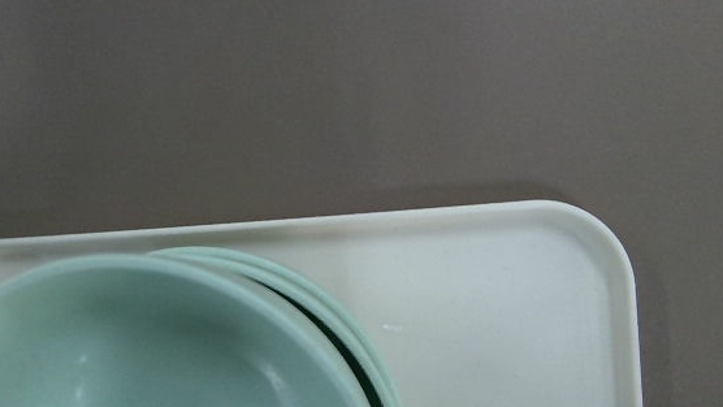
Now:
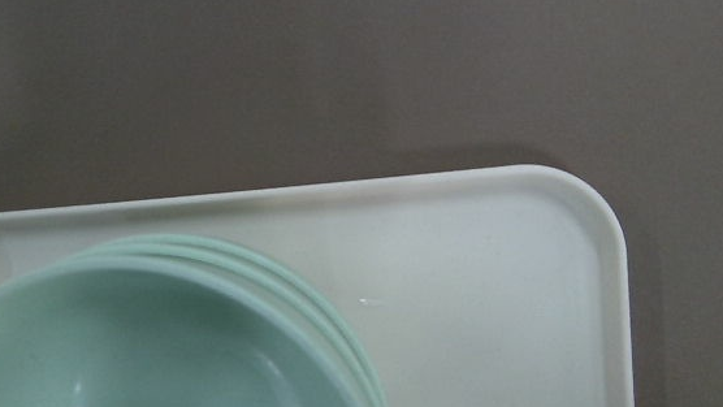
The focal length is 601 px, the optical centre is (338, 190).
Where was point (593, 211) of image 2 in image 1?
[604, 244]
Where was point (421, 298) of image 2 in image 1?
[440, 325]
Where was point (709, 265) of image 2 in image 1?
[713, 298]
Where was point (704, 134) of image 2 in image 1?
[705, 175]
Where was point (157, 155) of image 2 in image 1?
[192, 184]
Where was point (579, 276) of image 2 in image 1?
[590, 306]
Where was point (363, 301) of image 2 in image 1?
[384, 327]
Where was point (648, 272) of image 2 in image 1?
[655, 304]
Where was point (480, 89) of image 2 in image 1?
[497, 129]
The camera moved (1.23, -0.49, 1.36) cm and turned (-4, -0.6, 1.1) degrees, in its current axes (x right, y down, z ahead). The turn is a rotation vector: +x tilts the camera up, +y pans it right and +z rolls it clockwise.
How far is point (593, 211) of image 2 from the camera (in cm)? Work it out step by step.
In image 1: (604, 244)
Lens distortion: small
Without the rotation = (604, 244) rotated by (4, 0.6, -1.1) degrees = (611, 197)
Parallax in x = 611 - 593 = 18 px
Pixels from centre = 611 - 338 = 273 px
Depth = (focal length * move right - pixels from centre * move ahead) / parallax = (601 * 1.23 - 273 * 1.36) / 18 = (739.23 - 371.28) / 18 = 367.95 / 18 = 20.4 cm
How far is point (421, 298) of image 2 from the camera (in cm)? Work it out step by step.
In image 1: (440, 325)
Lens distortion: small
Without the rotation = (440, 325) rotated by (4, 0.6, -1.1) degrees = (447, 280)
Parallax in x = 447 - 421 = 26 px
Pixels from centre = 447 - 338 = 109 px
Depth = (focal length * move right - pixels from centre * move ahead) / parallax = (601 * 1.23 - 109 * 1.36) / 26 = (739.23 - 148.24) / 26 = 590.99 / 26 = 22.7 cm
